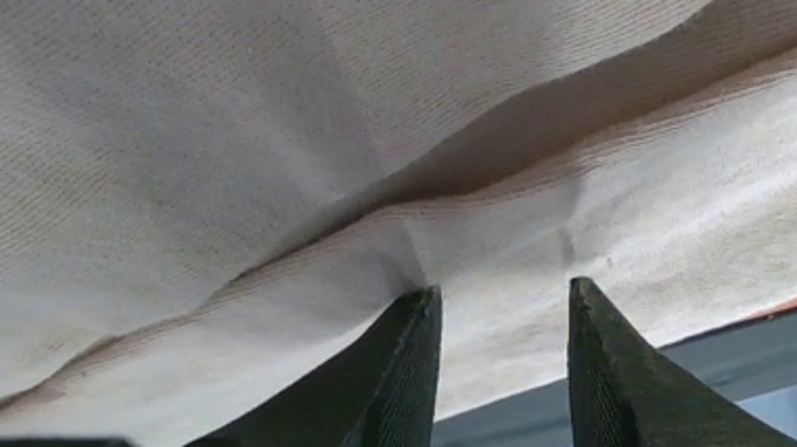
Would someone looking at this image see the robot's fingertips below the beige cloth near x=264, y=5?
yes
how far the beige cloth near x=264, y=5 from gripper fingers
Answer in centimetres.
~8.7 centimeters
